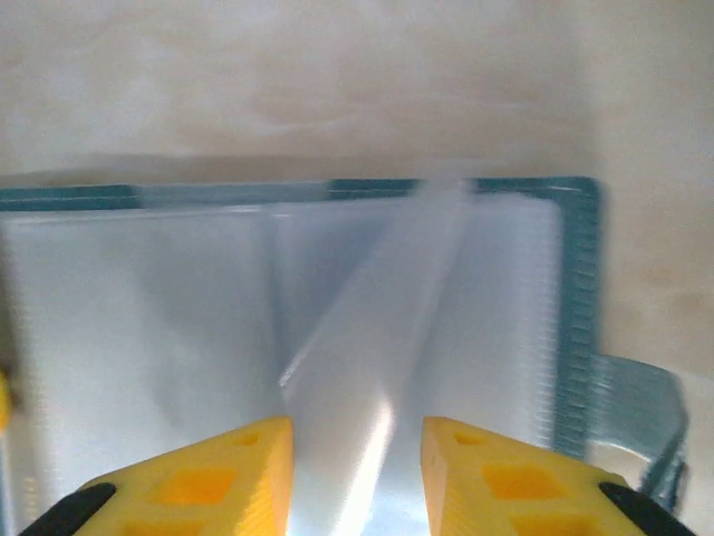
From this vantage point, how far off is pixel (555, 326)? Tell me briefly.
Close to 0.103 m.
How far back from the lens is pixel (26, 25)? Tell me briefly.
Somewhere near 0.104 m.
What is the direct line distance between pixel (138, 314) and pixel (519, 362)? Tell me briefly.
Looks like 0.095 m.
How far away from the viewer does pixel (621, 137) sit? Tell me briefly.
Roughly 0.096 m from the viewpoint.
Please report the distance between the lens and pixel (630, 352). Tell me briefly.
Looks like 0.103 m.
